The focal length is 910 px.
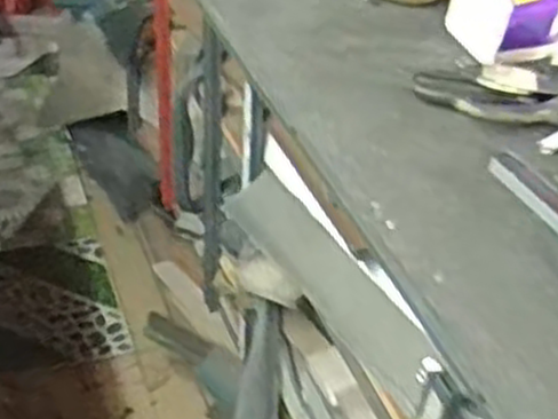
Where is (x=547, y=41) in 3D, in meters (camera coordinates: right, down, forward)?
(0.275, -0.173, 0.958)

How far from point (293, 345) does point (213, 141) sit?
35.1 centimetres

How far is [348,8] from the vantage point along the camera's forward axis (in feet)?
3.496

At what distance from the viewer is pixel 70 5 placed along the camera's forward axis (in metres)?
2.465

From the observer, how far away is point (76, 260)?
243.0 cm

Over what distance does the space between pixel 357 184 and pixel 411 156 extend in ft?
0.223

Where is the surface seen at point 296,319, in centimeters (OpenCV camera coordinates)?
(2.1, 14.7, 121.7)

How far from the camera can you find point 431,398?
78.0cm

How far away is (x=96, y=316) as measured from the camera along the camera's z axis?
2215mm

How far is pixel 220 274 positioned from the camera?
4.846ft

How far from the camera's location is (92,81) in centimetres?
240.9

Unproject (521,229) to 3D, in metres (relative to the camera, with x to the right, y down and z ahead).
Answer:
(0.195, 0.016, 0.751)

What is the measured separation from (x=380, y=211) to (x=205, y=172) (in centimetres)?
70.8

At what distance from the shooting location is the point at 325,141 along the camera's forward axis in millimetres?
838

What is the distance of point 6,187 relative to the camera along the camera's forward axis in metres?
2.739
